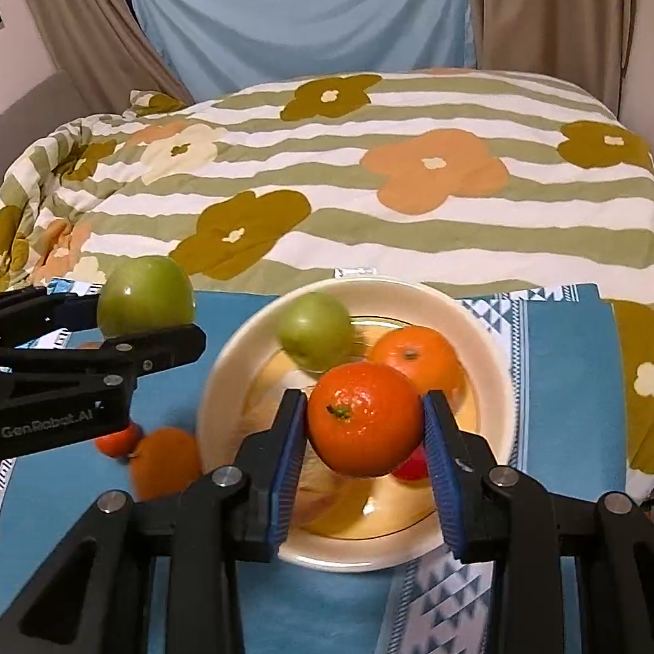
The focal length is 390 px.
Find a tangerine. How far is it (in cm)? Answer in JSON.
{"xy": [366, 416], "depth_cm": 10.4}
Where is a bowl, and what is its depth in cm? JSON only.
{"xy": [373, 522], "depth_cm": 20.7}
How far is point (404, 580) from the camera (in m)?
0.19
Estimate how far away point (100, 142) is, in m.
1.08
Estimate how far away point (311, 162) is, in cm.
79.0
